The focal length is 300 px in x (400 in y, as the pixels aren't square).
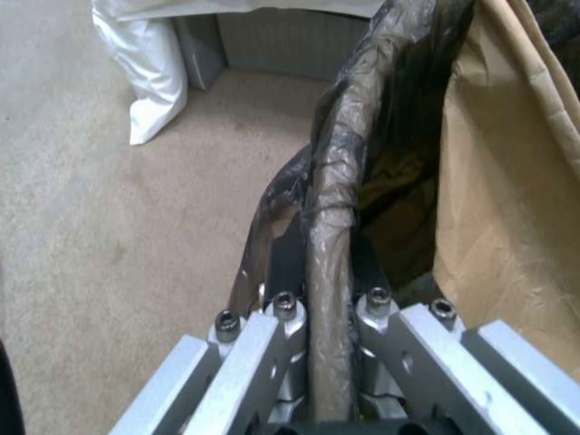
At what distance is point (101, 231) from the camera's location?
0.620 metres

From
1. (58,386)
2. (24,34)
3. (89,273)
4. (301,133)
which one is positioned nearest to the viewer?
(58,386)

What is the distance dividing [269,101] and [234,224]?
0.940 ft

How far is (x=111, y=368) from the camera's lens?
49.6 centimetres

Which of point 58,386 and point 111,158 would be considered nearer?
point 58,386

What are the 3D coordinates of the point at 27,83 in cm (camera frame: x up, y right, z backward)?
(30.3, -77.2, -86.1)

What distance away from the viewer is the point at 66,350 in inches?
20.23

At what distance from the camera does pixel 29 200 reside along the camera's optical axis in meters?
0.666

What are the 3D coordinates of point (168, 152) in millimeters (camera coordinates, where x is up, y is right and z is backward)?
(123, -291, -706)

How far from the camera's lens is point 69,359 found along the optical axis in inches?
19.96

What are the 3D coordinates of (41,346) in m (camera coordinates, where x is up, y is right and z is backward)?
(-0.167, -0.441, -0.519)

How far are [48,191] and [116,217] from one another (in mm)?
197

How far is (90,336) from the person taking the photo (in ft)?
1.718

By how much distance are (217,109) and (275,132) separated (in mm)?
168

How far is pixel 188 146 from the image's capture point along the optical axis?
70.9 centimetres

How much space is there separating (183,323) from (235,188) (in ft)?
0.774

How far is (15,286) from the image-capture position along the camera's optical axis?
0.574 m

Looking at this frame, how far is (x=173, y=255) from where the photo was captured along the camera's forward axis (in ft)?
1.914

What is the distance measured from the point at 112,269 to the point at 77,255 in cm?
8.9

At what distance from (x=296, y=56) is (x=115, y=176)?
48.4 centimetres

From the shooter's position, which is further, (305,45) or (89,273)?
(305,45)

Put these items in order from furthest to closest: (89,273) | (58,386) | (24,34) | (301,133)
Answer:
(24,34), (301,133), (89,273), (58,386)

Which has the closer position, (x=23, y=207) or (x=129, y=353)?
(x=129, y=353)
